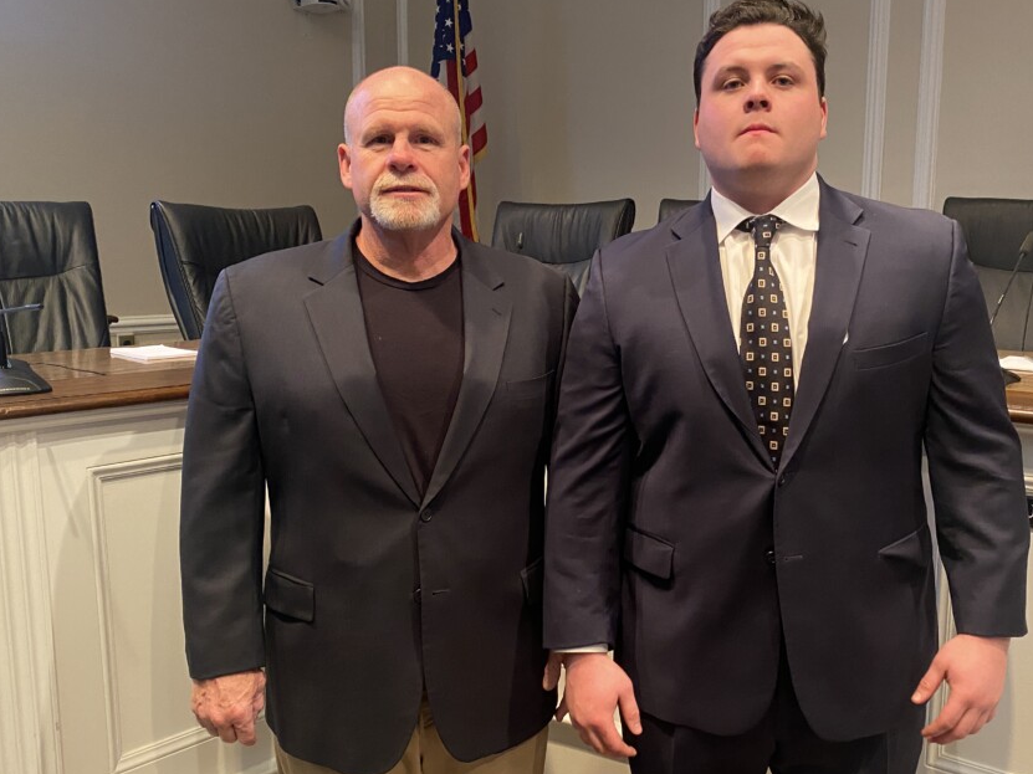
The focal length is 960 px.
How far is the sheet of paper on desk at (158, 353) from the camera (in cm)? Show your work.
Edges: (111, 356), (197, 351)
Physical size ≈ 18.4 cm
Size in pixels = sqrt((197 - 111)^2 + (356 - 351)^2) = 86 px
Depth = focal length * physical size / size in pixels = 960 * 18.4 / 86 = 205.4 cm
